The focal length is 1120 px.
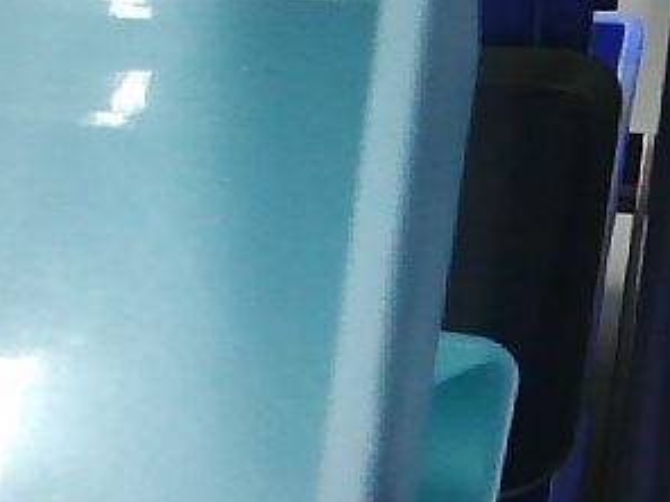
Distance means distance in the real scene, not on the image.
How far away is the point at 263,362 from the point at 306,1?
0.225ft

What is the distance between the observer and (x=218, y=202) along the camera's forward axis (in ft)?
0.690

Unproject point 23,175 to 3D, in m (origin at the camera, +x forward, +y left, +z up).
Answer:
(0.216, 0.060, 0.015)

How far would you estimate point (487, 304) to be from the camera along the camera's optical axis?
0.459m

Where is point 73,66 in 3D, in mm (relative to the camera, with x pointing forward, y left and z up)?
(220, 51, 36)

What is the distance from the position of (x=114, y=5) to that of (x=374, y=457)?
0.480 feet

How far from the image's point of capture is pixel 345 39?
8.44 inches

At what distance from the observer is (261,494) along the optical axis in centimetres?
19.8

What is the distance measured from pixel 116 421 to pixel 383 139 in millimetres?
116

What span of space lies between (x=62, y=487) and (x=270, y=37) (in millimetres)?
93

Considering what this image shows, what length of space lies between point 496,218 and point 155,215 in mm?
287

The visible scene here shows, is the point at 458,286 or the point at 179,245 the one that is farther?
the point at 458,286

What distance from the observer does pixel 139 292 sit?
209 millimetres

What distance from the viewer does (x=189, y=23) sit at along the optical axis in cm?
21.8

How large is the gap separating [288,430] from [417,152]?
99mm

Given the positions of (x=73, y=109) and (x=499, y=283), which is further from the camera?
(x=499, y=283)

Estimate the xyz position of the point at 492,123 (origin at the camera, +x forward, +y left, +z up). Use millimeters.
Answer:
(510, -70, 57)

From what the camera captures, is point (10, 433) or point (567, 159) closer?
point (10, 433)

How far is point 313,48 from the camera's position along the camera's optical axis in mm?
213

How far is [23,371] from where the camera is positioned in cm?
20.9

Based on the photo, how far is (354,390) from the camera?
10.0 centimetres
